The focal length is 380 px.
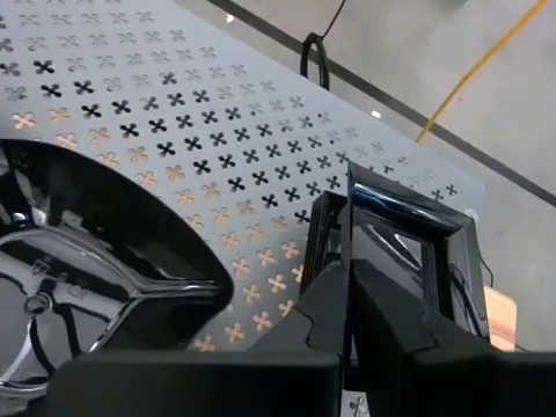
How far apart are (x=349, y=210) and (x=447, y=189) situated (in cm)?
10.4

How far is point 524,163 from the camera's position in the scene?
1.793 m

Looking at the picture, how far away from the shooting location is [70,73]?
160 mm

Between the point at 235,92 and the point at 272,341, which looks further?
the point at 235,92

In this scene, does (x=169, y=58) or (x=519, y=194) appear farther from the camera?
(x=519, y=194)

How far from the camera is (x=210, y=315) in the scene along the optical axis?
133 mm

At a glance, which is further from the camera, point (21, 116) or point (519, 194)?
point (519, 194)

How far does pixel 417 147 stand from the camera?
204 millimetres

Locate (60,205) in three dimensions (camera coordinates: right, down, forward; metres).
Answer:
(-0.068, -0.001, 0.124)

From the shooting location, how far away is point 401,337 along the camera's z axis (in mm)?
62

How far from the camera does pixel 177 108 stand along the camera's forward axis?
0.554 ft

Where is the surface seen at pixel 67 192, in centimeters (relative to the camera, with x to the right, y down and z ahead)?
(-6.7, -0.5, 12.5)

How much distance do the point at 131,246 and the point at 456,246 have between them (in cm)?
11.4

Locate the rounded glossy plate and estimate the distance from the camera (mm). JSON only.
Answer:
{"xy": [64, 255], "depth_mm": 122}

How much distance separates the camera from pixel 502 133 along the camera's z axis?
182.5 cm

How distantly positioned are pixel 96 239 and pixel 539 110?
2.498 meters

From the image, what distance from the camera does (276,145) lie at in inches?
6.97

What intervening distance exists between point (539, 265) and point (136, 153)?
6.204ft
